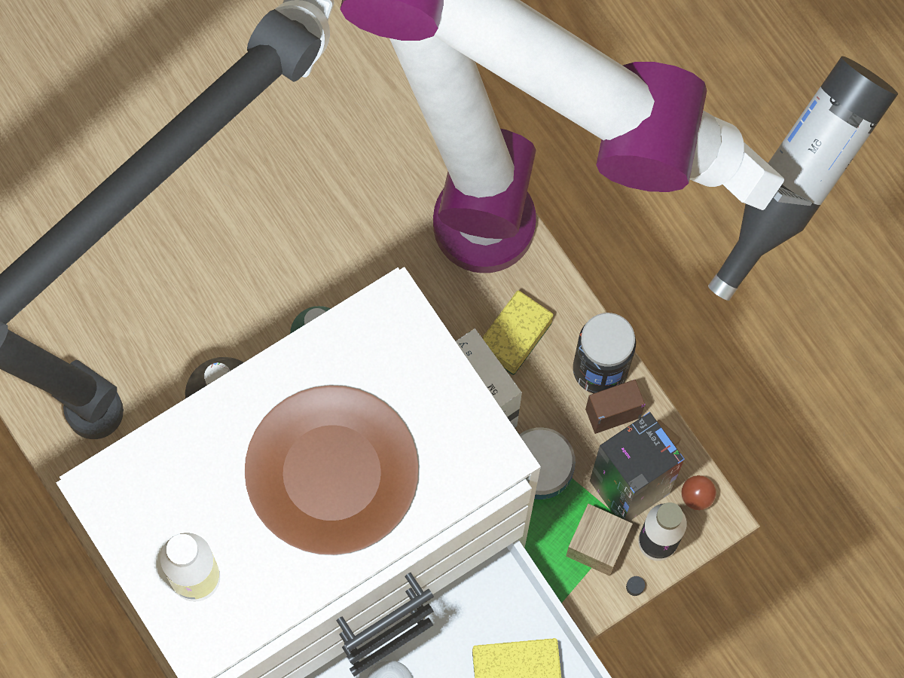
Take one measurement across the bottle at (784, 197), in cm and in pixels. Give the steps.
Actual size: about 30.6 cm
Opposite edges: (717, 295), (871, 72)
Size in the image = sqrt((871 - 717)^2 + (295 - 72)^2) = 271 px
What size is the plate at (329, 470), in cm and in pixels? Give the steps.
Actual size: about 18.0 cm
Opposite edges: (253, 508), (408, 431)
Size in the image = sqrt((408 - 253)^2 + (508 - 431)^2) = 173 px
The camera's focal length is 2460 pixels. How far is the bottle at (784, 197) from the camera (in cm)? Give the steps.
Distance from the camera = focal length * actual size / size in the image = 2460 * 30.6 / 271 = 277.8 cm
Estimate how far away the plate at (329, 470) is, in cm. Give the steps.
Distance from the camera = focal length * actual size / size in the image = 2460 * 18.0 / 173 = 256.0 cm
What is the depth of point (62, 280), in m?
3.113
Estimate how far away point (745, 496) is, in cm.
397.8
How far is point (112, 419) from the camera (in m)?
3.028
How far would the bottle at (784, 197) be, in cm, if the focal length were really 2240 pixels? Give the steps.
Distance from the camera = focal length * actual size / size in the image = 2240 * 30.6 / 271 = 252.9 cm
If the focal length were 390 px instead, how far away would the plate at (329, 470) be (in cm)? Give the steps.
Distance from the camera = focal length * actual size / size in the image = 390 * 18.0 / 173 = 40.6 cm
